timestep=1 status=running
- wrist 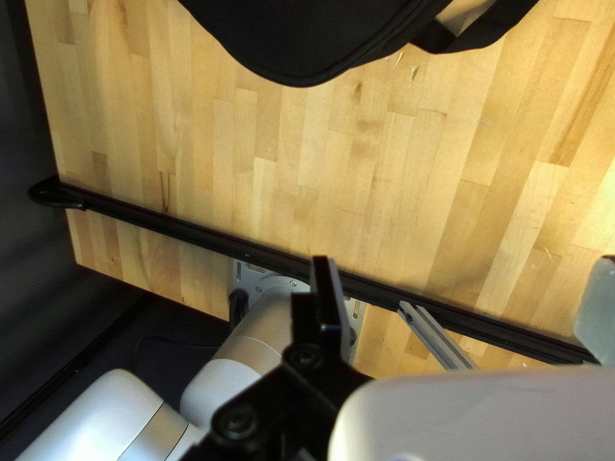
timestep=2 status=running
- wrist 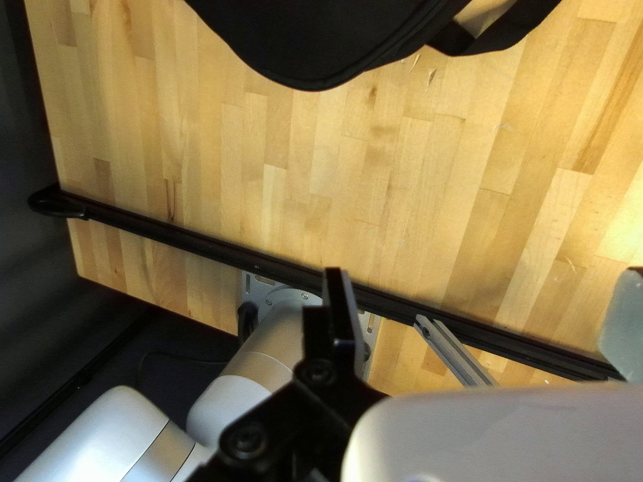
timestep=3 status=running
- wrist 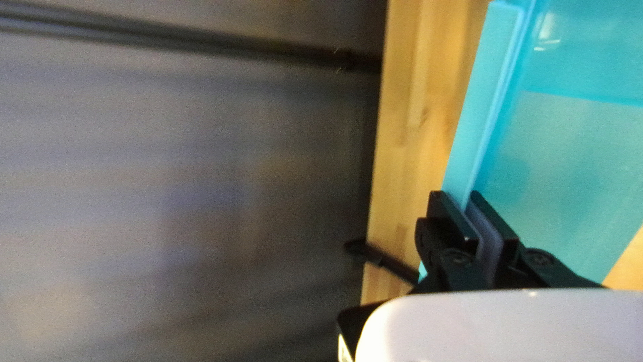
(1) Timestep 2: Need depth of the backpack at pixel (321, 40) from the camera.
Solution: 13.5 inches
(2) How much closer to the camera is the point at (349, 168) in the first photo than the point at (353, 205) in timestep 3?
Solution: 14.1 inches
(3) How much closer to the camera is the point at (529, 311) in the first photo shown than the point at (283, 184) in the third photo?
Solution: 9.9 inches
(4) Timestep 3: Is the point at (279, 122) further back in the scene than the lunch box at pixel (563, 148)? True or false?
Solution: true
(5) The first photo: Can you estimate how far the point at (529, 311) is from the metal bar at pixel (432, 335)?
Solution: 4.3 inches
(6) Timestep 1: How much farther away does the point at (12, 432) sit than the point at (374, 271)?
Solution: 10.8 inches
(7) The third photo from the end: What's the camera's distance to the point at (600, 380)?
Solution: 3.2 inches
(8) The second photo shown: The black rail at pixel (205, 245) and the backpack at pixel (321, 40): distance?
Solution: 12.8 inches
